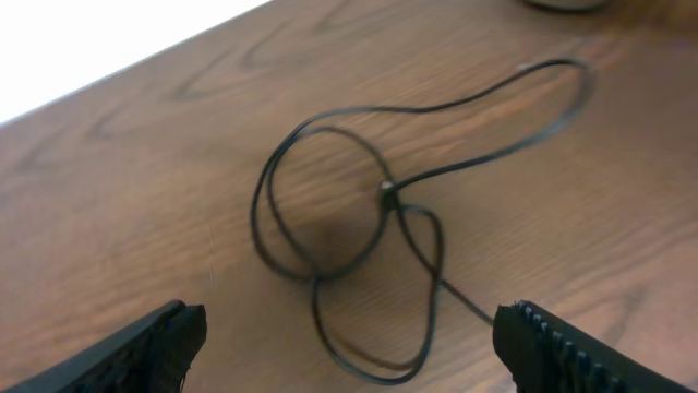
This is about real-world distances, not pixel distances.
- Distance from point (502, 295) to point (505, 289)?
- 0.2 inches
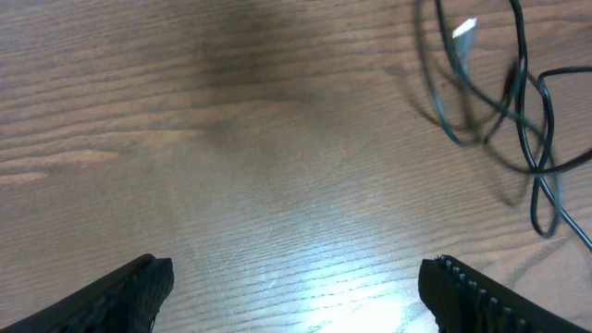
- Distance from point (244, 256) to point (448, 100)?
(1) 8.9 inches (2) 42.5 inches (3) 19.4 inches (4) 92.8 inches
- (1)
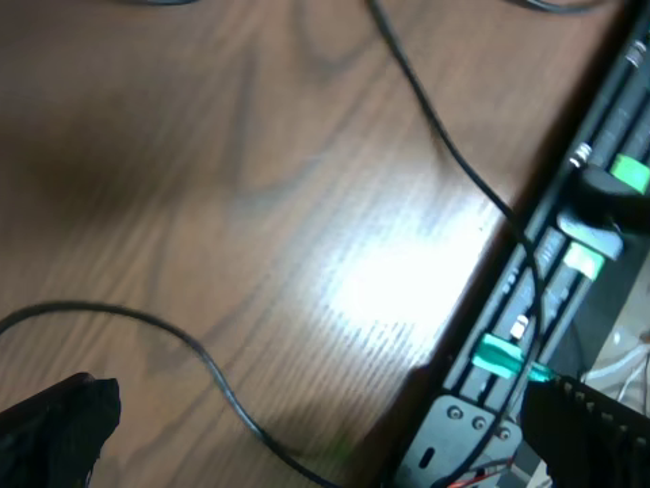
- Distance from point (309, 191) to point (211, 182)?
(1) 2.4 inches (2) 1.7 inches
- (1)
